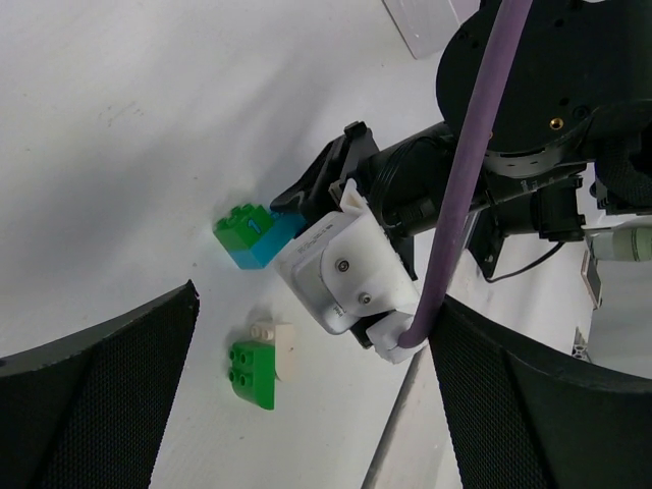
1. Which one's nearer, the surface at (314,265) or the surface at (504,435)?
The surface at (504,435).
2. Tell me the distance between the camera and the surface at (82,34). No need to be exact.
Approx. 25 cm.
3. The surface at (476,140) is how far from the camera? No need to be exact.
Approx. 10 cm.
